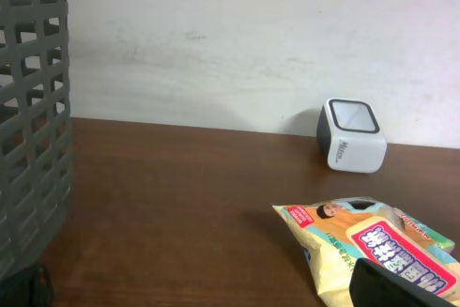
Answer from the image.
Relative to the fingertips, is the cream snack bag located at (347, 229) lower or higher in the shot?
Higher
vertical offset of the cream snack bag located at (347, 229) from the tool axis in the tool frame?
Down by 4.7 in
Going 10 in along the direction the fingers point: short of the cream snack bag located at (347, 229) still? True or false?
False
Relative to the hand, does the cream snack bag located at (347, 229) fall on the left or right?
Right
